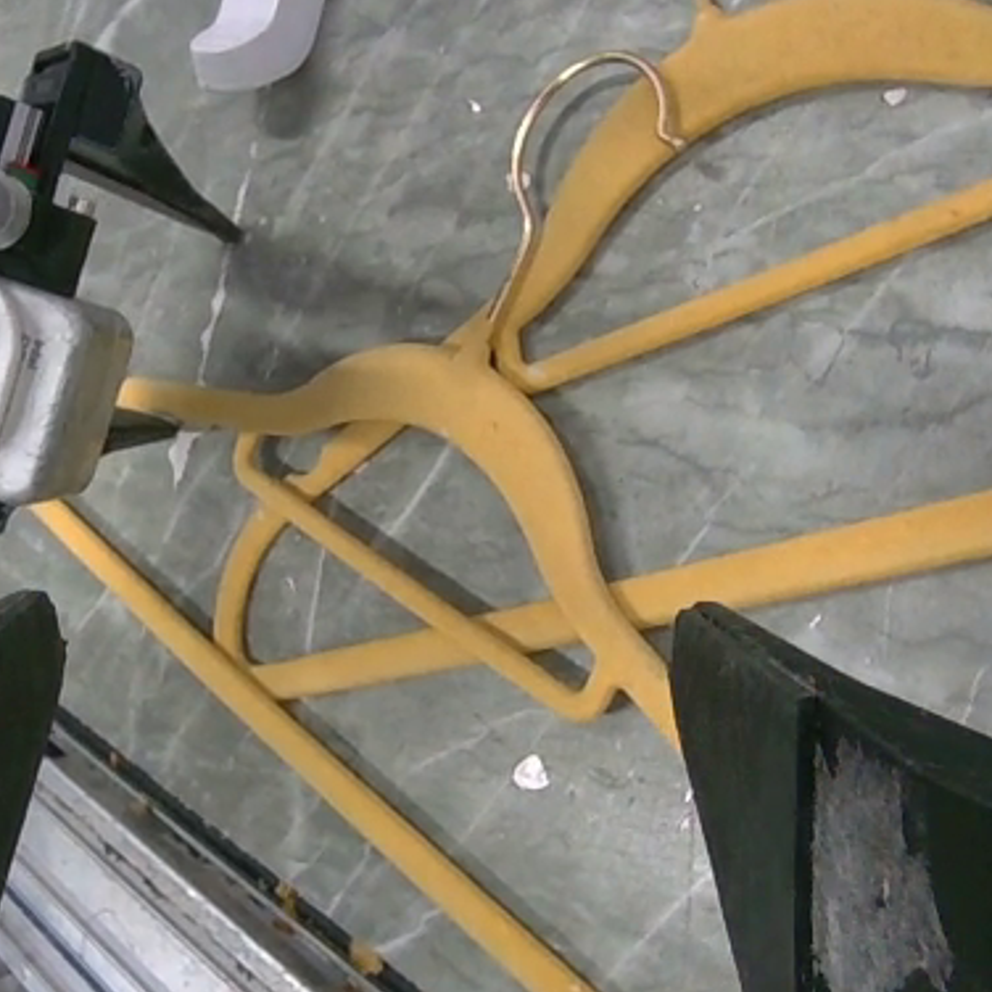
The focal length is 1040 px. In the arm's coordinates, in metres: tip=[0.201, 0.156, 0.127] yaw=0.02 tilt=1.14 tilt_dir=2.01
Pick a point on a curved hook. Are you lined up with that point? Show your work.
Curved hook: at (605, 59)
Where the gripper would land if lowered vertically: (734, 599)
Error right in the picture ≈ -0.030 m
Error up in the picture ≈ 0.141 m
Picture right, in the arm's axes = (cos(yaw), sin(yaw)) = (cos(0.02), sin(0.02)) = (1.000, 0.020)
Picture up, in the arm's axes = (-sin(yaw), cos(yaw)) = (-0.020, 1.000)
Move = error right * picture right + error up * picture up = -0.030 * (1.000, 0.020) + 0.141 * (-0.020, 1.000) = (-0.033, 0.140) m
Goal = tip + move = (0.201, 0.156) + (-0.033, 0.140) = (0.168, 0.296) m
Length of the move = sqrt((-0.033)^2 + 0.140^2) = 0.144 m
Lined up (within 0.02 m)? 0.144 >= 0.02, so no
